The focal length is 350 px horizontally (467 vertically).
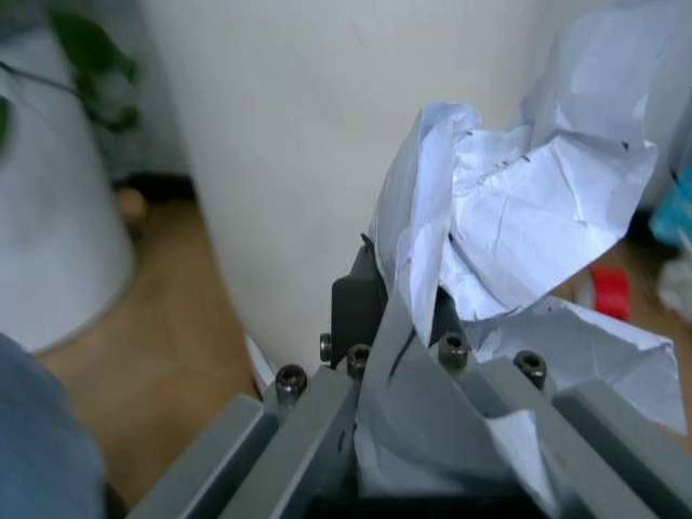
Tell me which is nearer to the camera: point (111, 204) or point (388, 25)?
point (388, 25)

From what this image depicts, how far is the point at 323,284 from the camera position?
13.64 inches

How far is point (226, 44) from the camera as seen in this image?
10.67 inches

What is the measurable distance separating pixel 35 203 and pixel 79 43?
0.815 feet

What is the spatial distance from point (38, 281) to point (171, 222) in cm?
40.2

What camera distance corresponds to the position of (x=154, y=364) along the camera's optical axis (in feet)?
2.297

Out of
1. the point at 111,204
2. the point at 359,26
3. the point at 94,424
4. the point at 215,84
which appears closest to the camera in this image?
the point at 359,26

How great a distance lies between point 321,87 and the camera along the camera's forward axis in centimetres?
26.0

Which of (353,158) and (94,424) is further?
(94,424)

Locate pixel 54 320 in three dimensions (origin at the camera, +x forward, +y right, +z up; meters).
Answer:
(0.721, -0.604, -0.088)

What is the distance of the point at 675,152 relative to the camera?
27.46 inches

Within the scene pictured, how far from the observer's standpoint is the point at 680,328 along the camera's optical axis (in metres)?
0.645

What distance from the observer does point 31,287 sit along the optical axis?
0.673 metres

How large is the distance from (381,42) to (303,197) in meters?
0.114

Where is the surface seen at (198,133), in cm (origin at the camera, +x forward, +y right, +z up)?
(34.5, -14.4, 9.7)

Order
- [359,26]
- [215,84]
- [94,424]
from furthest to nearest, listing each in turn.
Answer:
[94,424]
[215,84]
[359,26]

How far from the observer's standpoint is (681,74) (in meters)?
0.644

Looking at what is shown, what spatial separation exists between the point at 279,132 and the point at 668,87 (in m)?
0.786

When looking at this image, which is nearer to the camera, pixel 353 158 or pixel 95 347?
pixel 353 158

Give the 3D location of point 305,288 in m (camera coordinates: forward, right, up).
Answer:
(0.356, -0.039, -0.018)

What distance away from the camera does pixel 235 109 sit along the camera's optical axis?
295 mm

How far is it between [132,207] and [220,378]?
1.906 feet

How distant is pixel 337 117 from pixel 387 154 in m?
0.046
